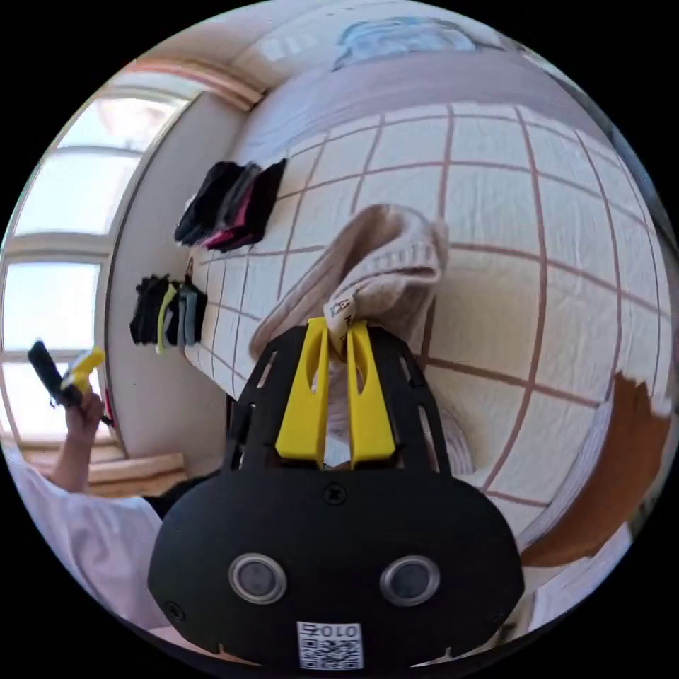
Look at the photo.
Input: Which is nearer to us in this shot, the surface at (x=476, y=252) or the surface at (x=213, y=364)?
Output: Looks like the surface at (x=476, y=252).
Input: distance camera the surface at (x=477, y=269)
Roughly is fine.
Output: Its depth is about 0.23m.
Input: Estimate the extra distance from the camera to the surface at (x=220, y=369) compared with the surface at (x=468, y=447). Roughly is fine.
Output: It's 0.39m deeper.
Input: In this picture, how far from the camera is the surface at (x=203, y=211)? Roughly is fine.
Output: Estimated at 0.35m.
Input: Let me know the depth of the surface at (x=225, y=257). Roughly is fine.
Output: Estimated at 0.60m.
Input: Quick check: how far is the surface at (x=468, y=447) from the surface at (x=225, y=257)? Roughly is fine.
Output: 0.85m or so.
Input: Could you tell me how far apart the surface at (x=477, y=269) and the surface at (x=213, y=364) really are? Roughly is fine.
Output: ~0.83m
